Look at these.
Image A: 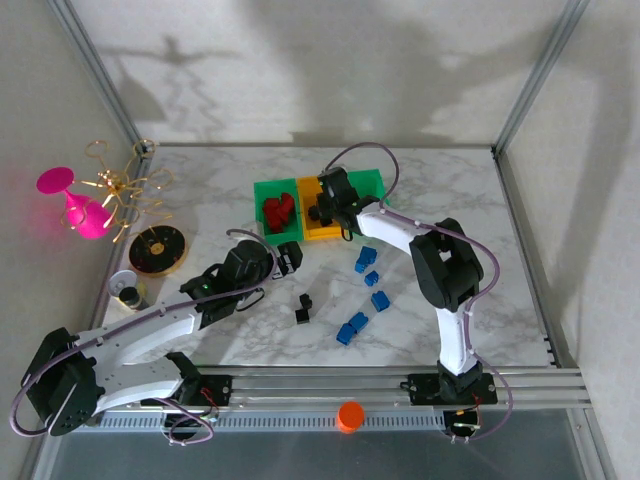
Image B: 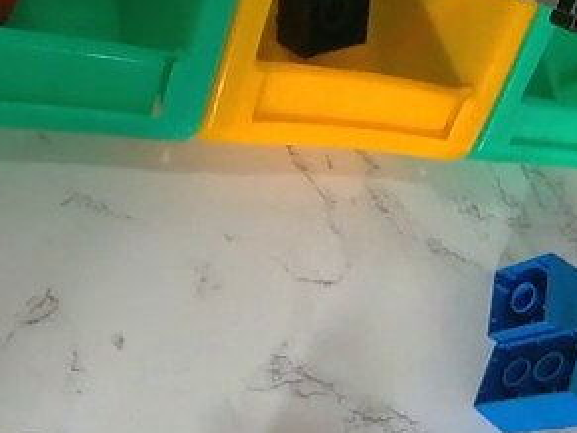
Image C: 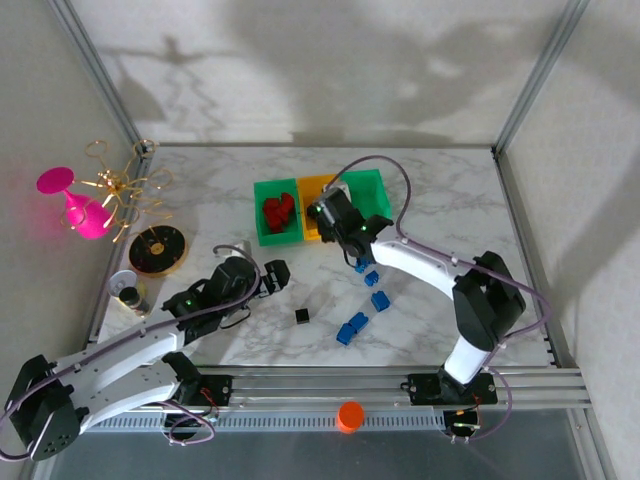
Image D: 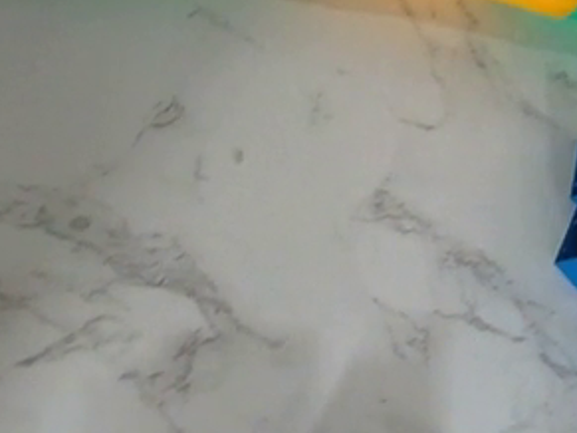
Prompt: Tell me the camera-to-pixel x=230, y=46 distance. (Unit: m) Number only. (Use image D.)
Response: 0.254

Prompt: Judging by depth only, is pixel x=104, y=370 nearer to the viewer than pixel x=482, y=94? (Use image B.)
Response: yes

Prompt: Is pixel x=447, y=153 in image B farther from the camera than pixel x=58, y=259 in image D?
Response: yes

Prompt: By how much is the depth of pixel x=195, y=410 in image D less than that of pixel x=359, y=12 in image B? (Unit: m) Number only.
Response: 0.092

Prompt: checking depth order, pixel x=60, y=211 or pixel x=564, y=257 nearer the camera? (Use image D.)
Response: pixel x=60, y=211

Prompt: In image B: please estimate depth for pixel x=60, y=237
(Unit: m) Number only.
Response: 0.244

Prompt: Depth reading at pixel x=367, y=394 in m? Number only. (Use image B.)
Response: 0.290

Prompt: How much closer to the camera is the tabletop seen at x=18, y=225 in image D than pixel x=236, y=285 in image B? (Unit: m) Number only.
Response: 0.070

